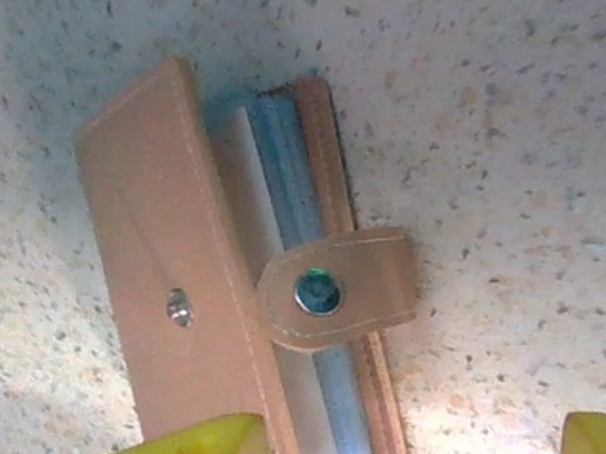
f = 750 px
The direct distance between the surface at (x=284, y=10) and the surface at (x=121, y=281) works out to eight centimetres.
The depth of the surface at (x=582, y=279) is fifteen centimetres.
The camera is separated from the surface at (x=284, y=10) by nineteen centimetres.
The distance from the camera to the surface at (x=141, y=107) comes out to eighteen centimetres.
